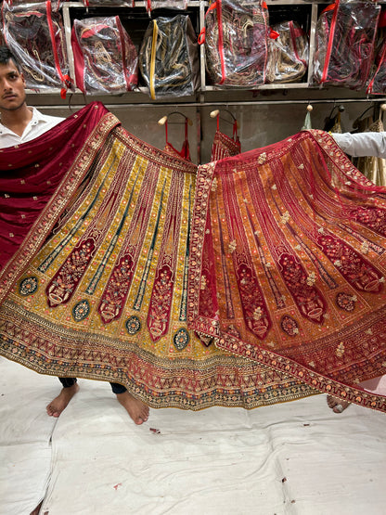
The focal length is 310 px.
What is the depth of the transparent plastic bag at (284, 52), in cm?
188.8
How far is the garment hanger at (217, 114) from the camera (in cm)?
241.4
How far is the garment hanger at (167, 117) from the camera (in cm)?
228.7
